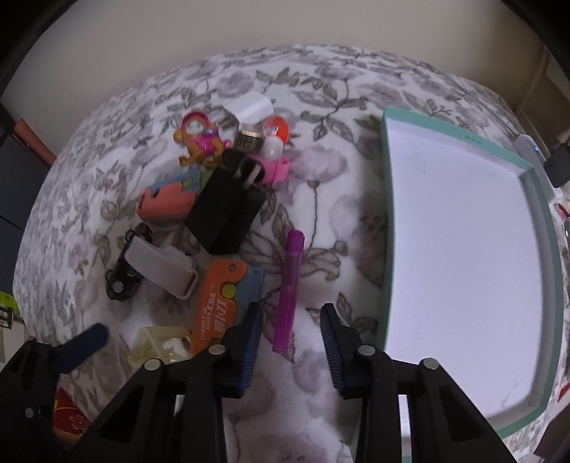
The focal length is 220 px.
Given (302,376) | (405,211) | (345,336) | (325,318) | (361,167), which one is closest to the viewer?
(345,336)

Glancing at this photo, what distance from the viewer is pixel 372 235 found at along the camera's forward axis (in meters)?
0.16

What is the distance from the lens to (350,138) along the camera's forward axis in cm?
18.9

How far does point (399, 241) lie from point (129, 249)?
0.20 m

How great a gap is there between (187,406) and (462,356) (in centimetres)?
17.8

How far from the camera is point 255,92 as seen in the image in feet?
0.64

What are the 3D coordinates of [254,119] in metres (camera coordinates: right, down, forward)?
(-0.036, -0.138, 0.198)

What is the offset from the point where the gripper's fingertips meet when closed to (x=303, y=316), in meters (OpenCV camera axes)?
(0.009, 0.008, 0.015)

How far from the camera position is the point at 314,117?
20.4 centimetres

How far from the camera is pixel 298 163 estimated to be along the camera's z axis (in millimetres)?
185

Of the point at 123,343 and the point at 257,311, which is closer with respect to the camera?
the point at 257,311

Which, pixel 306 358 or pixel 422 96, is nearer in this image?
pixel 306 358

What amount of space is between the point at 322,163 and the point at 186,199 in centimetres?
12.1

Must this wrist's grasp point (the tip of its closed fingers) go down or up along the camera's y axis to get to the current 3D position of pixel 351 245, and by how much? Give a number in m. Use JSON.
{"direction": "up", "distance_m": 0.041}

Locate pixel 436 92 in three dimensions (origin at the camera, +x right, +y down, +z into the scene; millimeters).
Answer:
(225, -243, 210)

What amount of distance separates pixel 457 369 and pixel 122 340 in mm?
288

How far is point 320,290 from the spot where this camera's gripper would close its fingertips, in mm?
30

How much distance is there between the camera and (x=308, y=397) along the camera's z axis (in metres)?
0.12

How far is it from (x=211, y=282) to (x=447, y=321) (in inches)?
6.76

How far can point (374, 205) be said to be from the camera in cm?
16.3

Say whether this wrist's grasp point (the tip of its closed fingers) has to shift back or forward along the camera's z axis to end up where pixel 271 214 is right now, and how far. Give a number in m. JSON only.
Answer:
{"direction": "forward", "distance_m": 0.042}

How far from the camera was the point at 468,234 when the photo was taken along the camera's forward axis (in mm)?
142

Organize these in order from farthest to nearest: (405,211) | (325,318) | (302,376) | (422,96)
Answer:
1. (422,96)
2. (405,211)
3. (302,376)
4. (325,318)

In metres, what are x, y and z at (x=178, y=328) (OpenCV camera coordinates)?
(-0.080, 0.056, 0.139)

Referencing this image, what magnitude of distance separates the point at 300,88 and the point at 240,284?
0.25 meters

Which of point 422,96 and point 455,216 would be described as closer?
point 455,216

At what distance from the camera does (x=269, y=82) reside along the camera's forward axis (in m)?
0.24
